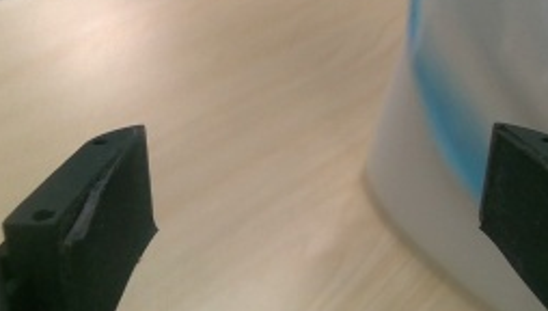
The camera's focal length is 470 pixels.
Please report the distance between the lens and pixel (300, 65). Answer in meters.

approx. 0.381 m

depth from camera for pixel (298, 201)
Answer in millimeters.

approx. 295 mm

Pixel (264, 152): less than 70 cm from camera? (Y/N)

Y

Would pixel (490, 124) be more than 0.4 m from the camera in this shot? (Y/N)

N

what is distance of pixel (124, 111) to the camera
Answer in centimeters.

approx. 32.7 cm

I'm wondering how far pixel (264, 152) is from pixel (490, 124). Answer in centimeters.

approx. 16.3 cm

